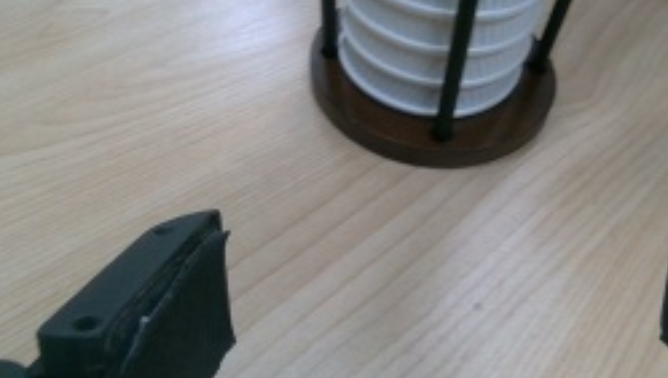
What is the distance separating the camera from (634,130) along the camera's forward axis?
0.246 metres

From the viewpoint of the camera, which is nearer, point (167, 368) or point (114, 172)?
point (167, 368)

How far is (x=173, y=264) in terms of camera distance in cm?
8.3

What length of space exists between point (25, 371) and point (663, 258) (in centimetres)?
20.7

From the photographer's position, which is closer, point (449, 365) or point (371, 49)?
point (449, 365)

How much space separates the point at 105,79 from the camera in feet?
0.831

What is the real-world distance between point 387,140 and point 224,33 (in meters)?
0.102

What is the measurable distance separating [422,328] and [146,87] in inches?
6.00

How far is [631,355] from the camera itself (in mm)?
179

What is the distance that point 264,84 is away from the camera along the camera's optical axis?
25.5cm

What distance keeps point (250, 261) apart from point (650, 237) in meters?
0.147

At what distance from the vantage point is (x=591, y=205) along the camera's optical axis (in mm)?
218

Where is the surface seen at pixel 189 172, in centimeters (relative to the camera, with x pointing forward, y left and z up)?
(22.2, 5.3, 0.6)

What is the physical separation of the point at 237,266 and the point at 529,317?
9.9 cm

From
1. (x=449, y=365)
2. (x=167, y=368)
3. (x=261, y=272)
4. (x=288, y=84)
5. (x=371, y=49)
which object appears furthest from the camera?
(x=288, y=84)

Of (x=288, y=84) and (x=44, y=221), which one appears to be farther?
(x=288, y=84)

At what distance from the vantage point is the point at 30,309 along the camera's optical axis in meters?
0.186

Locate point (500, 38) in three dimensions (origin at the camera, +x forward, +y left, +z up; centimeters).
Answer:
(20.5, -5.9, 5.3)

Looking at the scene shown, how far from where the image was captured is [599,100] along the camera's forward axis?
10.11 inches

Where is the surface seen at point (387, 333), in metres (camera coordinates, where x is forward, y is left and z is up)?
(0.183, -0.017, -0.046)

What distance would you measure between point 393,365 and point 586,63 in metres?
0.184

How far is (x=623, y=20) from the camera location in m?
0.298

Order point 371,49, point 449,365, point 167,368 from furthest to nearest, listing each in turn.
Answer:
point 371,49
point 449,365
point 167,368
